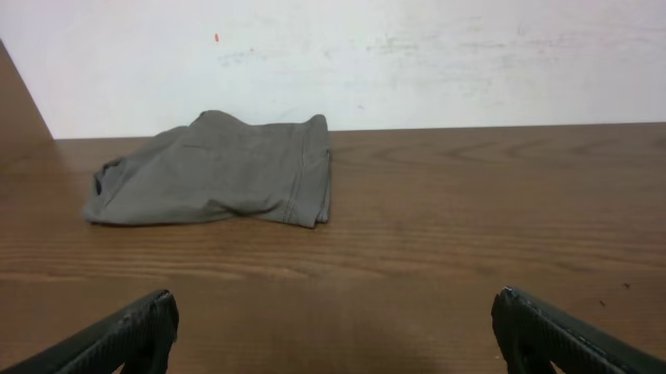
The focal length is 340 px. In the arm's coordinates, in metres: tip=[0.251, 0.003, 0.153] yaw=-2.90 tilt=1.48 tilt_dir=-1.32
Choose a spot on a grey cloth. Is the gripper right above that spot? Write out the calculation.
Grey cloth: at (221, 169)
Going straight down, the gripper lands: below the image
Error right in the image ~ -0.151 m
Error up in the image ~ 0.324 m
Image right, in the arm's axes = (cos(yaw), sin(yaw)) = (cos(-2.90), sin(-2.90)) = (-0.971, -0.239)
Image up, in the arm's axes = (-sin(yaw), cos(yaw)) = (0.239, -0.971)
Move = error right * image right + error up * image up = -0.151 * (-0.971, -0.239) + 0.324 * (0.239, -0.971) = (0.224, -0.279) m
Target = tip + move = (0.251, 0.003) + (0.224, -0.279) = (0.475, -0.276) m
Distance to move = sqrt(0.224**2 + (-0.279)**2) = 0.358 m
Lined up (within 0.02 m)? 0.358 >= 0.02, so no
